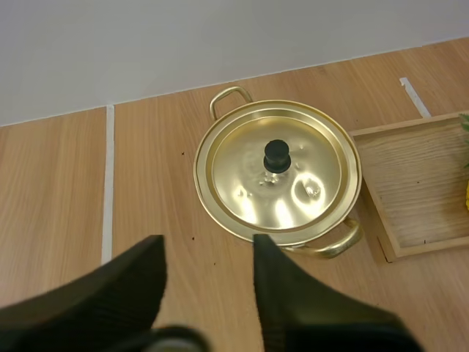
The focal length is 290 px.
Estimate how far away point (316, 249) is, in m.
0.239
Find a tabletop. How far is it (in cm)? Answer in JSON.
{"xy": [59, 184], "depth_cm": 38.7}
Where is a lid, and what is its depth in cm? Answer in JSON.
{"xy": [293, 193], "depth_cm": 27.6}
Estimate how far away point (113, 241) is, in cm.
34.4
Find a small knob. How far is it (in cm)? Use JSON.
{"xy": [276, 155], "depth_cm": 26.7}
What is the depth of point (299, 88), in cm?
43.3
